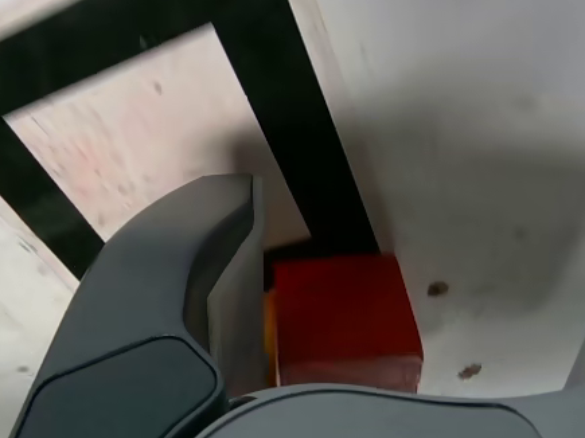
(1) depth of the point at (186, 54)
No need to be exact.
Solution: 0.13 metres or so.
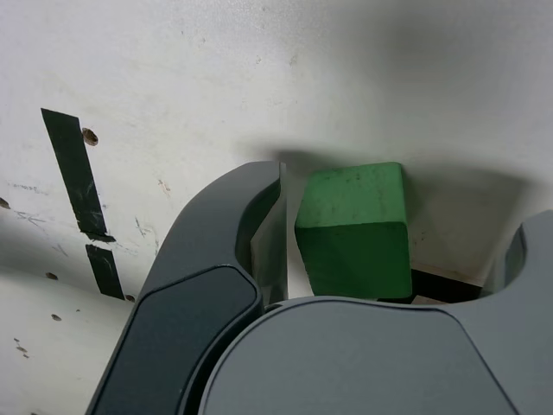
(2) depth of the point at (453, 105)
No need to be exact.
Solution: 0.12 metres or so.
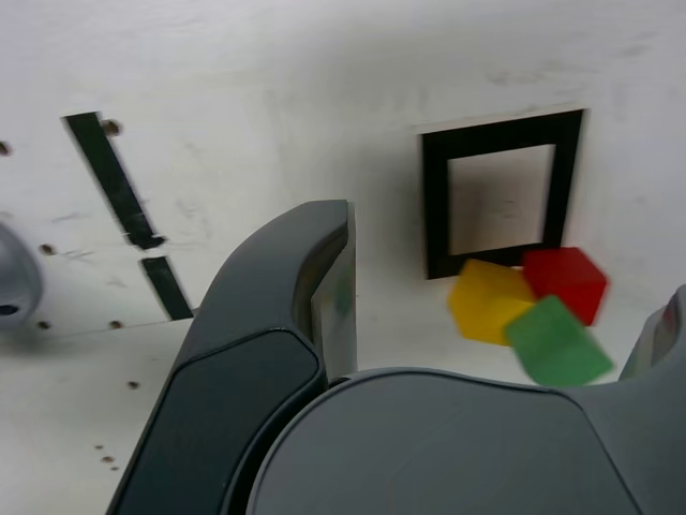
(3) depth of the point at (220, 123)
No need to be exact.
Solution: 0.23 metres or so.
